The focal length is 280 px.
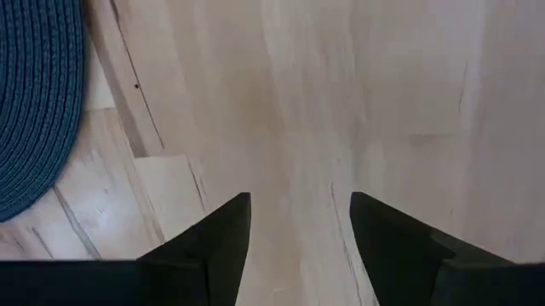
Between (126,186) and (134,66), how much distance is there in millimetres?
75

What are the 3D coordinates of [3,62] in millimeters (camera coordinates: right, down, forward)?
(-148, -50, 149)

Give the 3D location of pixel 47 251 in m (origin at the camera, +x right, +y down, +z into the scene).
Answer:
(-0.173, 0.074, 0.207)

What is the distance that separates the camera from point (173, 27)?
12.8 cm

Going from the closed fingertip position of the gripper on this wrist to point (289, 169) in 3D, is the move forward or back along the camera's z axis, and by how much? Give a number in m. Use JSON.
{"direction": "forward", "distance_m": 0.038}

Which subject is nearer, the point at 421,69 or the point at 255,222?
the point at 421,69

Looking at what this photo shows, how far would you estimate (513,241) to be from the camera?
14.2 cm

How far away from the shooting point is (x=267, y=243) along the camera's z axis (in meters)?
0.169

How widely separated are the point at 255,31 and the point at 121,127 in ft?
0.304

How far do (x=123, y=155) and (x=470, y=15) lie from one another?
183 mm

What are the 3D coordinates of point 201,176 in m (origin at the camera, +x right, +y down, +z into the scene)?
(-0.042, 0.013, 0.158)

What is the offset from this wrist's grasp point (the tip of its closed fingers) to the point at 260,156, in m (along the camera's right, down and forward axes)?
(-0.018, -0.017, 0.038)

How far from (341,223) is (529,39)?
115mm

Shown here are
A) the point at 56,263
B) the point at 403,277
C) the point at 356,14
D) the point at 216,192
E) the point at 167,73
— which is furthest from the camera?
the point at 216,192

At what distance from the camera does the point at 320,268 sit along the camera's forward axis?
0.558ft

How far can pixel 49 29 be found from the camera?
13.5 cm

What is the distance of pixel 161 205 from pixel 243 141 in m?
0.071

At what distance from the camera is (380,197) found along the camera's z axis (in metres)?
0.145

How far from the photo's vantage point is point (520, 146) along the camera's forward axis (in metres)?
0.124

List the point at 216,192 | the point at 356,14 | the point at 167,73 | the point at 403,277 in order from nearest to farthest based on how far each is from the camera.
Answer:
the point at 403,277 < the point at 356,14 < the point at 167,73 < the point at 216,192

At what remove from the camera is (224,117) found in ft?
0.465

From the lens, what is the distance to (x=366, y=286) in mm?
170

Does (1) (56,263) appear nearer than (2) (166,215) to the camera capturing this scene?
Yes

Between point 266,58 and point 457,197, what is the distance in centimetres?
11.7

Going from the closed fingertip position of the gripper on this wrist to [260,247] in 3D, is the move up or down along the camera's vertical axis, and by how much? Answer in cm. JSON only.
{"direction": "down", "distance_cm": 4.0}

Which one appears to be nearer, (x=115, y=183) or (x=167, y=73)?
(x=167, y=73)

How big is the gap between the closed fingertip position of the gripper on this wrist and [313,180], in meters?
0.040
